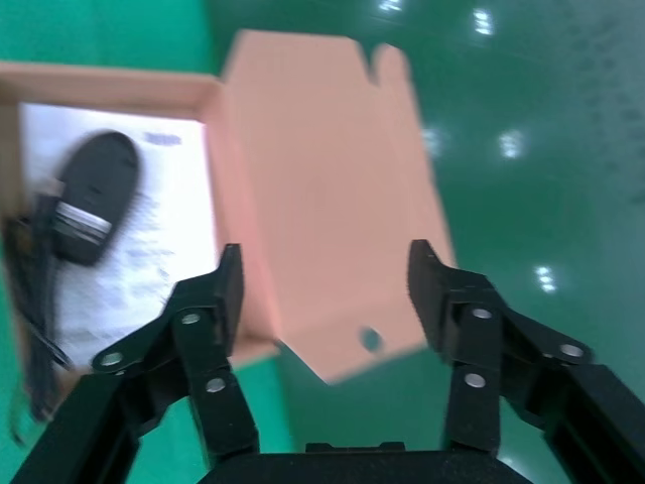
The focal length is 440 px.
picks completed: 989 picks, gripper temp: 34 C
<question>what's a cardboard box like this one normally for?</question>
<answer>It's normally used to pack, store or ship items.</answer>
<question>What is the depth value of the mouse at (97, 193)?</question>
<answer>34.0 centimeters</answer>
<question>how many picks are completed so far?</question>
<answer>989 picks are completed so far.</answer>
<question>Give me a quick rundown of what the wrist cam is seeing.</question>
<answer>An open cardboard box sits on a shiny green surface, with its lid folded out to the right. Inside on the left are a black mouse-shaped device, a bundled dark cable and a white printed sheet. The black gripper's two open fingers are in the foreground, and the background is a bit blurry.</answer>
